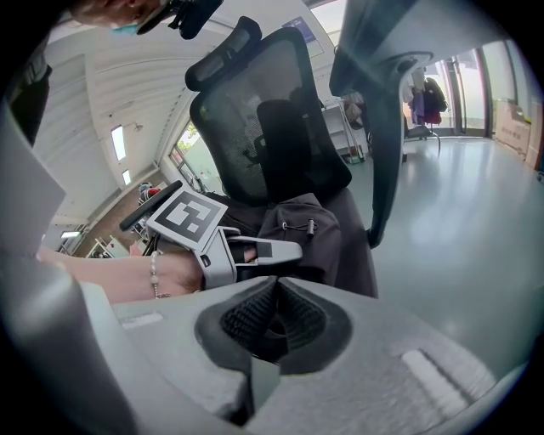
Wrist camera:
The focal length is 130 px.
<question>need distance the spot at (213, 240) to the black office chair near (263, 127)
(Unit: centimeters)</question>
<answer>39.5</answer>
<question>what depth is the black office chair near (263, 127) at
(Unit: centimeters)</question>
<answer>37.1</answer>
<question>The spot at (328, 134) vs the spot at (167, 146), which is nearer the lens?</question>
<answer>spot at (328, 134)</answer>
